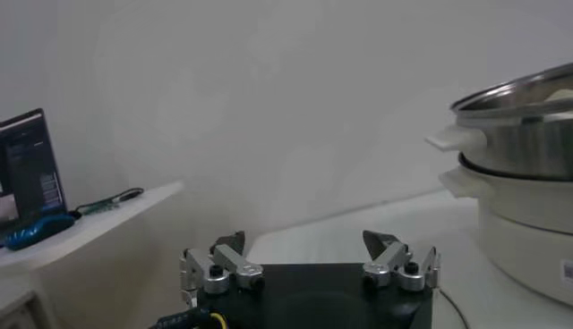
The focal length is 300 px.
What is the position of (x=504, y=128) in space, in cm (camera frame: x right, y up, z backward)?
(21.3, 3.9, -28.8)

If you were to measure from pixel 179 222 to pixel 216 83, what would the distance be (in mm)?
392

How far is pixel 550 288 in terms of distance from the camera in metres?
0.305

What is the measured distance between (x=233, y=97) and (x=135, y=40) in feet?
0.916

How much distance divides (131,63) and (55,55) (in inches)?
8.32

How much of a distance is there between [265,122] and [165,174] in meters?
0.313

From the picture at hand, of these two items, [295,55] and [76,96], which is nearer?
[295,55]

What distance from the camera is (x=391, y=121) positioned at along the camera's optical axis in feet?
2.213

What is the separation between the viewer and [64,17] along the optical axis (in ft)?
2.378

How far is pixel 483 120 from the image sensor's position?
0.308 meters

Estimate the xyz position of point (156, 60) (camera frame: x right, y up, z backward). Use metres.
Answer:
(-0.327, 0.263, -0.719)

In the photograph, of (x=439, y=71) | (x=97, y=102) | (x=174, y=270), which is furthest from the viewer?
(x=174, y=270)

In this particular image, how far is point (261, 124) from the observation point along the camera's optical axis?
0.720 meters

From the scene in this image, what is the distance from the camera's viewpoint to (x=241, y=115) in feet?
2.367

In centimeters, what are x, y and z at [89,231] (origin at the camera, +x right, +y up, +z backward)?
(-29.1, -9.4, -42.5)

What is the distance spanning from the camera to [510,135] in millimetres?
284

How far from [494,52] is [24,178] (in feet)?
3.533

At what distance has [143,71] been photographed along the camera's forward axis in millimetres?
729

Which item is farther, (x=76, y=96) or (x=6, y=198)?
(x=76, y=96)

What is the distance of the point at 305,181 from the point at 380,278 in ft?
1.924

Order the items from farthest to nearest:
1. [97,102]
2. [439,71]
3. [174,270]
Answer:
[174,270] > [97,102] > [439,71]

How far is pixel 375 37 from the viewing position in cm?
63.7
